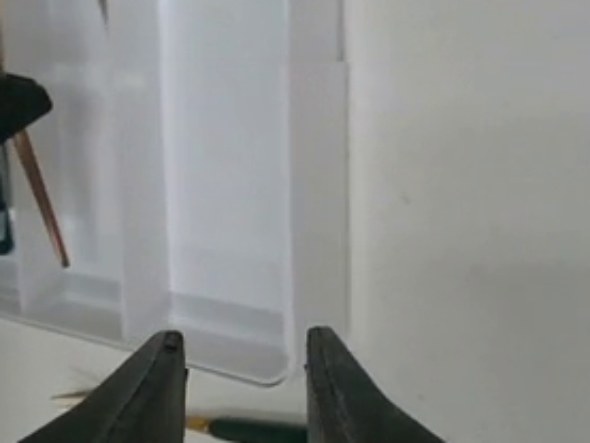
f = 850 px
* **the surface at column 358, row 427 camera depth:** 9.6 centimetres
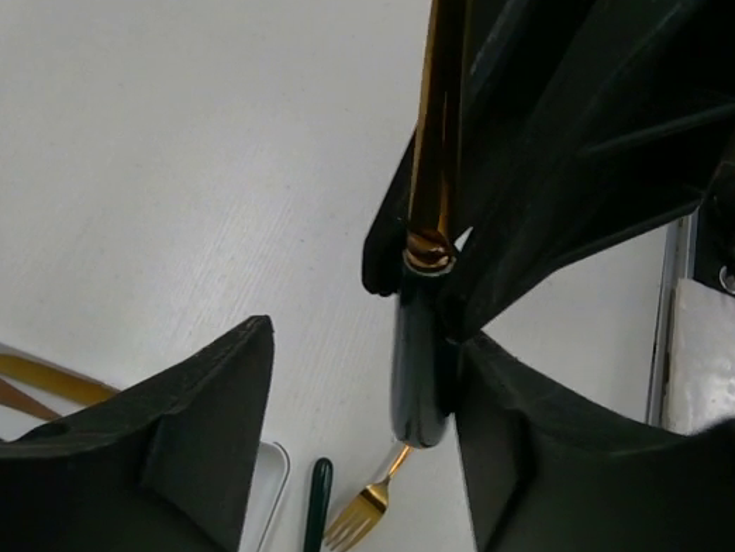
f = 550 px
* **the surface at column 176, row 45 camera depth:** 49.4 centimetres
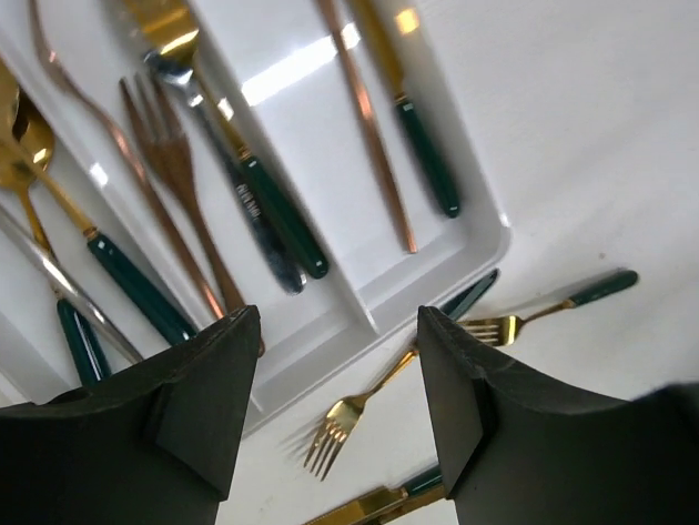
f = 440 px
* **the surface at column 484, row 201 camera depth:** 27.1 centimetres
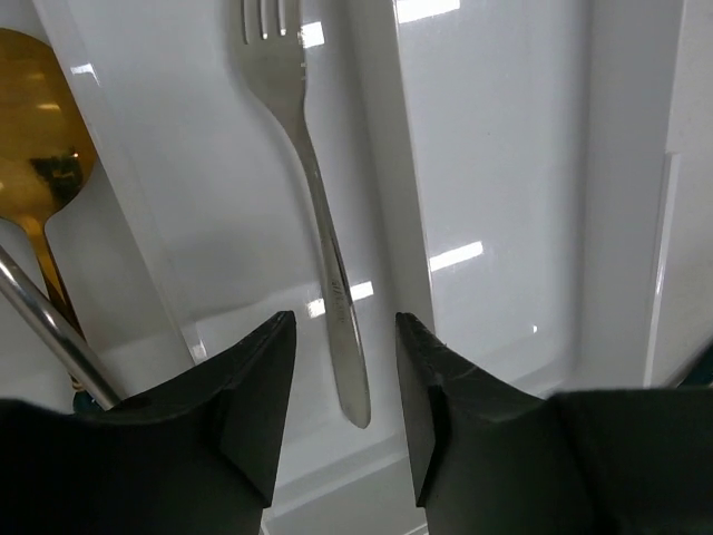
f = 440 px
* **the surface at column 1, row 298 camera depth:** 13.0 centimetres
